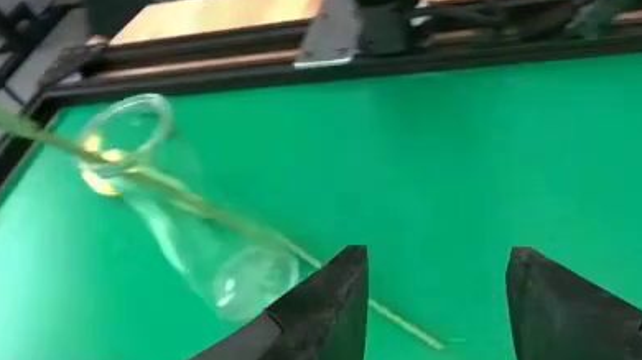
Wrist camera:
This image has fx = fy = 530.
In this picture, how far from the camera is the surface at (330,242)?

About 355 millimetres.

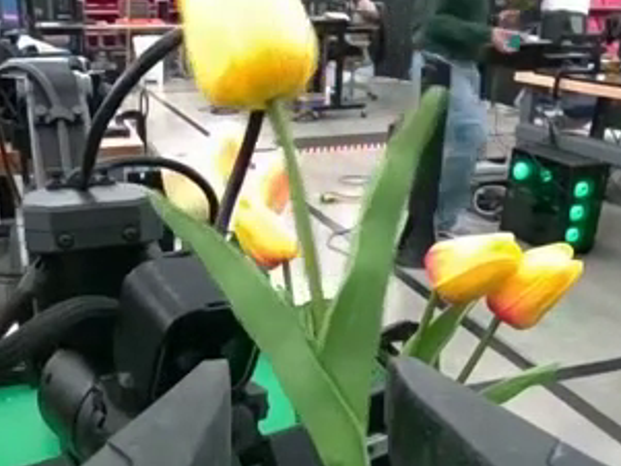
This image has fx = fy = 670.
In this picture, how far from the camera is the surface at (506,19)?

About 3881 millimetres.

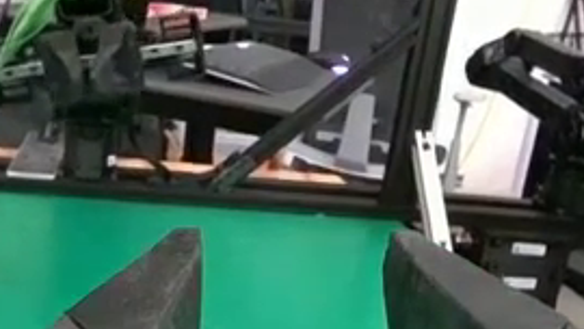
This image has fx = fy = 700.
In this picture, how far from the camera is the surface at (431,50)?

About 801 millimetres.

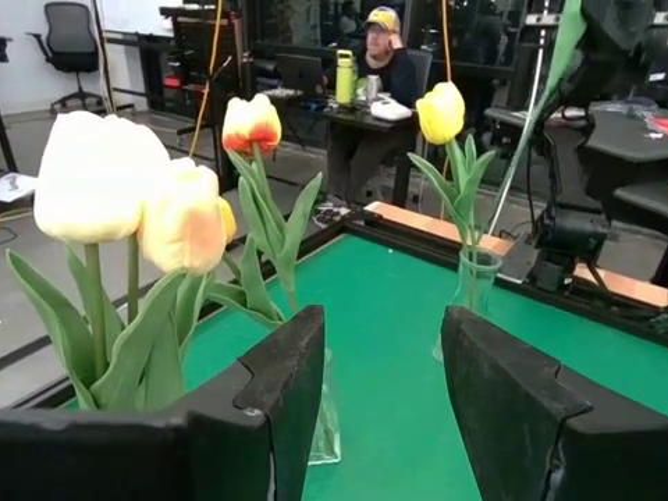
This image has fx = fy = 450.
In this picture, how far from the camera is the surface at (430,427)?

About 468 millimetres.

